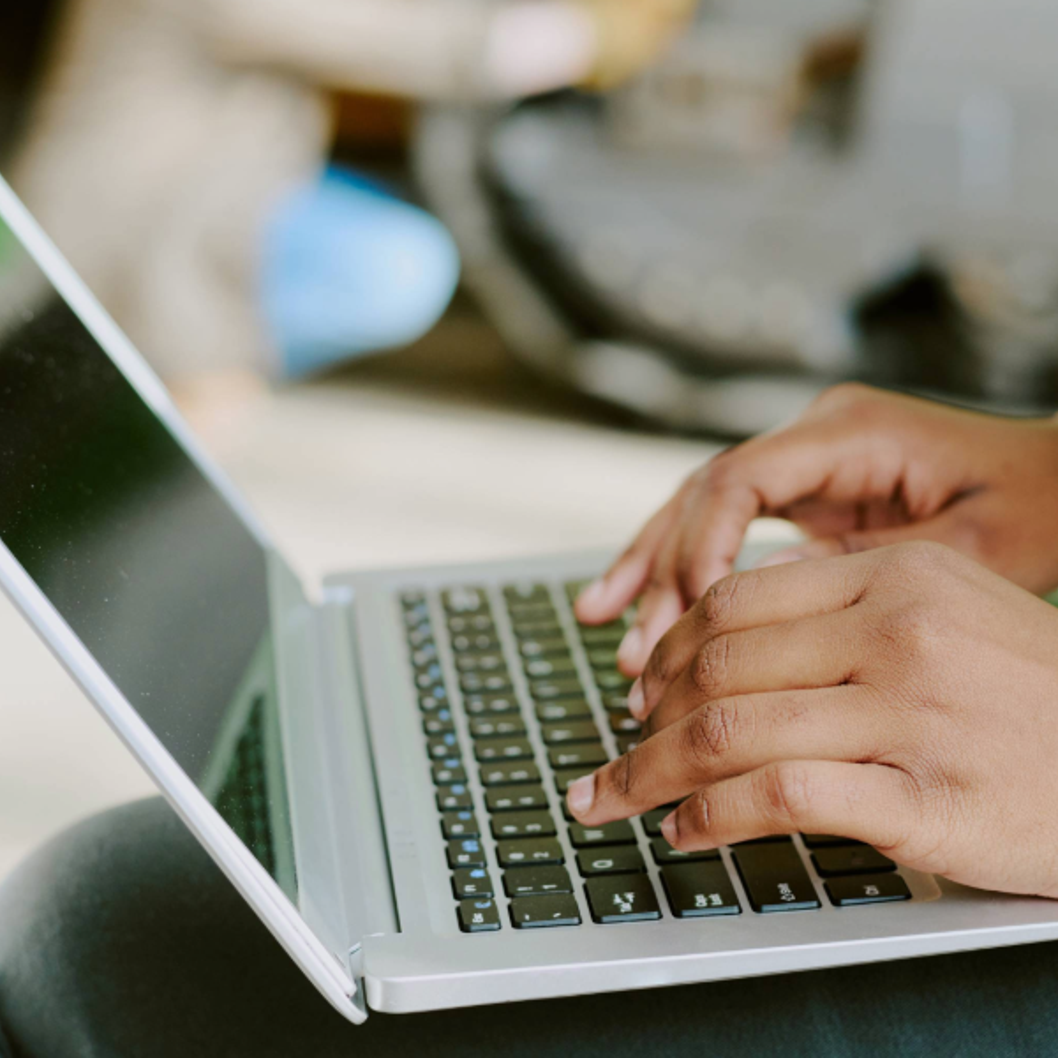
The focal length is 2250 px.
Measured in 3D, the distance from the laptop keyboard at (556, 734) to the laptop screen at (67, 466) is 14.5 cm.
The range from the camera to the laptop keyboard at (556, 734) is 59.4 cm.
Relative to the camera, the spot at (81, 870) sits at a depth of 57.3 cm.
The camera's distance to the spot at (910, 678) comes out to 48.2 cm.
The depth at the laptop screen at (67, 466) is 53.8 cm.
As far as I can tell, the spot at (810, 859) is 52.1 cm from the camera.
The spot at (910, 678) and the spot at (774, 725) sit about 3.1 cm from each other.
